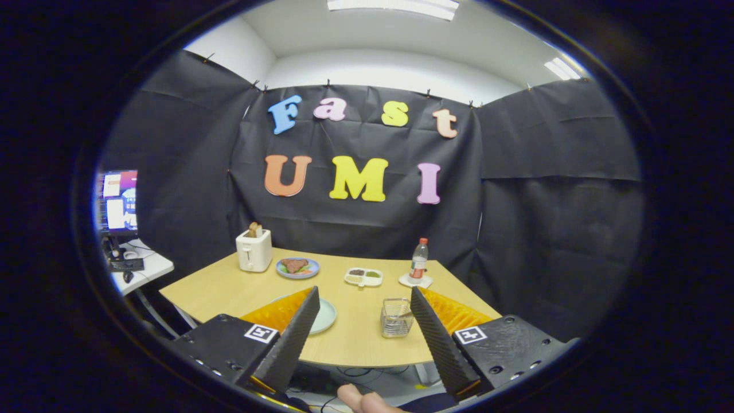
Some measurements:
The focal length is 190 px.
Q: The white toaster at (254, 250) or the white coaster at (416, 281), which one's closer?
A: The white toaster.
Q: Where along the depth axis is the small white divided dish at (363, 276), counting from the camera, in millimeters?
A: 763 mm.
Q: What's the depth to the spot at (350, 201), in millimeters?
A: 1140 mm.
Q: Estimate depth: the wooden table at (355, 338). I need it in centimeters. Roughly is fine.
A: 37 cm.
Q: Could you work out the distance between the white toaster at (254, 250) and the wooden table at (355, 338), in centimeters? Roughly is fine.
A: 54 cm.
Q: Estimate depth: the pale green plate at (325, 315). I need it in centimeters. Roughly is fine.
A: 45 cm.
